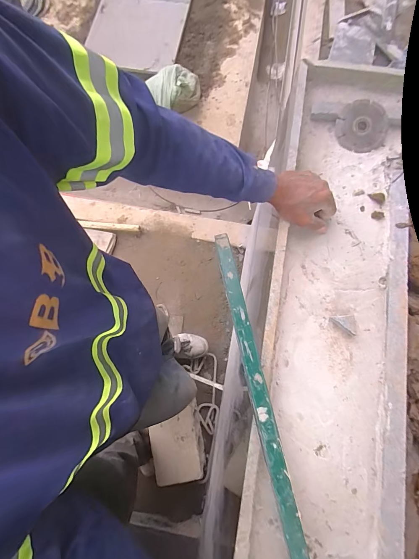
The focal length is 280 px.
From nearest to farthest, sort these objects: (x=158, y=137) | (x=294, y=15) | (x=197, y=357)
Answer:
(x=158, y=137) < (x=197, y=357) < (x=294, y=15)

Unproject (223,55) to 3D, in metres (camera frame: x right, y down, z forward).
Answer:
(0.091, -1.496, 1.863)

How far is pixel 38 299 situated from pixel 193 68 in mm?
2147

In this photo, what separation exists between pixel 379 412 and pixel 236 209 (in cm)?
147.9

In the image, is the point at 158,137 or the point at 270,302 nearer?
the point at 158,137

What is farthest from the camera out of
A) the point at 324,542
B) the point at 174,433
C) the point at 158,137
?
the point at 174,433

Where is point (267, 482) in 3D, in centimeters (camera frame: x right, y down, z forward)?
(8.8, 30.9, 42.4)

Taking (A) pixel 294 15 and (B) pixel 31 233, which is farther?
(A) pixel 294 15

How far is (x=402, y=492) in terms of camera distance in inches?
15.22

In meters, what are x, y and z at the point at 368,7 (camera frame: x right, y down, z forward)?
(0.993, -1.697, 1.740)

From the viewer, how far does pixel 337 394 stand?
450mm

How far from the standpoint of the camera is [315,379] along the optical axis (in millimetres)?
459

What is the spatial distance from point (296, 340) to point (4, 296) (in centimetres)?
41.9

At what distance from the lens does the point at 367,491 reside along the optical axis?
0.414 m

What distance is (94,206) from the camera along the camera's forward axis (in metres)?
1.559

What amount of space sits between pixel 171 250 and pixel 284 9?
205.9 centimetres

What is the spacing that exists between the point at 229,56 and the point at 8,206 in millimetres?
2209

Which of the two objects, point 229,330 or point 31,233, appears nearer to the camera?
point 31,233

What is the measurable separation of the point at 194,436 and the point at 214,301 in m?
0.593

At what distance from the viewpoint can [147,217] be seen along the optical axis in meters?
1.521

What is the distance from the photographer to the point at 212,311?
1.389 meters

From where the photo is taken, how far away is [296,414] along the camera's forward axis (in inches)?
17.58

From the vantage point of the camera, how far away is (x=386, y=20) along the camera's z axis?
1.657 meters
